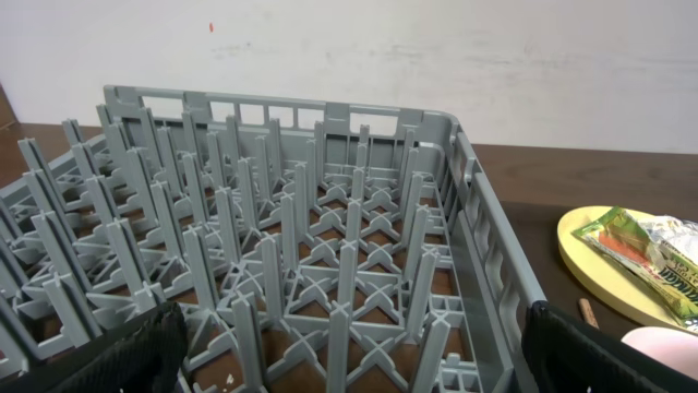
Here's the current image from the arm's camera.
The surface at (79, 102) or the surface at (553, 320), farther from camera? Answer in a sentence.

The surface at (79, 102) is farther.

What's the distance from my viewpoint to the surface at (124, 60)? Tell me briefly.

Depth: 546 mm.

Let me know the depth of the surface at (624, 231). Answer in a sentence.

It's roughly 361 mm from the lens.

Checking: how far is the surface at (268, 121) from the surface at (79, 102)? Tell me briefly.

Around 367 mm.

Need depth of the surface at (397, 93) from the camera. Tell me briefly.

About 576 mm.

Given the surface at (268, 121) and the surface at (566, 362), return the one closer to the camera. Answer in a sentence.

The surface at (566, 362) is in front.

